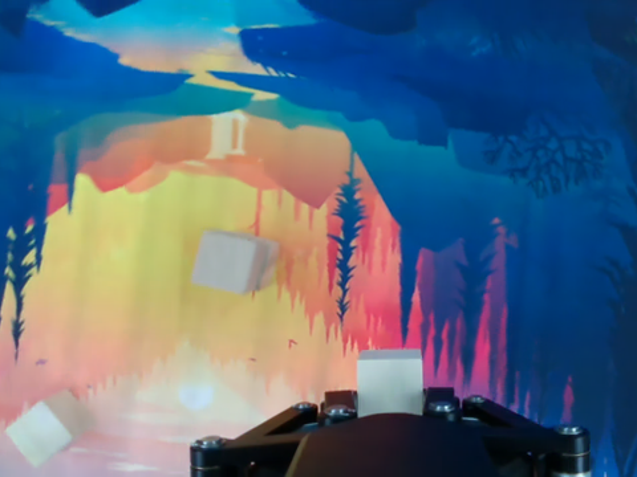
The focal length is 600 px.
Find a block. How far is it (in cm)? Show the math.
Position in the image: (57, 422)
Opposite edges: (33, 405), (66, 446)
Span in the image = √((66 - 33)² + (446 - 405)²) = 53 px
Actual span ≈ 3.1 cm
Distance = focal length × actual span / span in the image = 600 × 3.1 / 53 = 35.1 cm
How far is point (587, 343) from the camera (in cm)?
39.2
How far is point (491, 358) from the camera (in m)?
0.392
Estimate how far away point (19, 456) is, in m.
0.393
